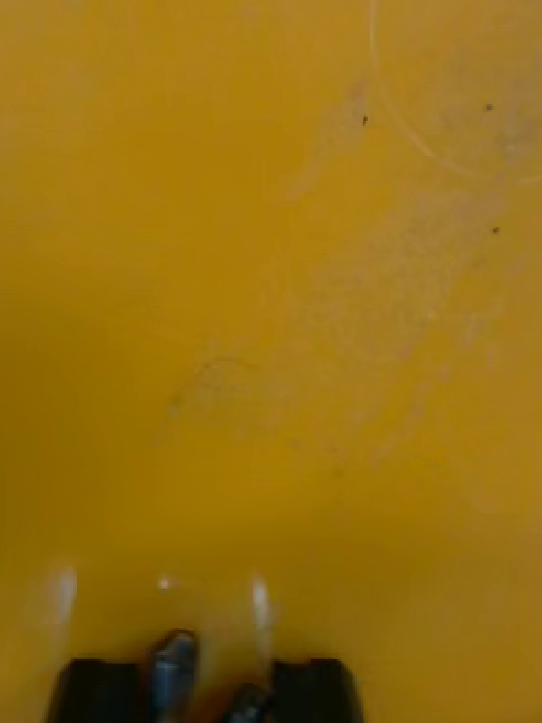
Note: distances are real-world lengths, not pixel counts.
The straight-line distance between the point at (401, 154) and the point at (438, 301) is 0.017 m.
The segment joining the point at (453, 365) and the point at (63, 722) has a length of 0.064 m.
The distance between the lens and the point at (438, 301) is 0.081 m.
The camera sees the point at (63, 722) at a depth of 0.089 m.
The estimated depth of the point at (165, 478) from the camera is 0.087 m.
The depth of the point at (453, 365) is 0.085 m.
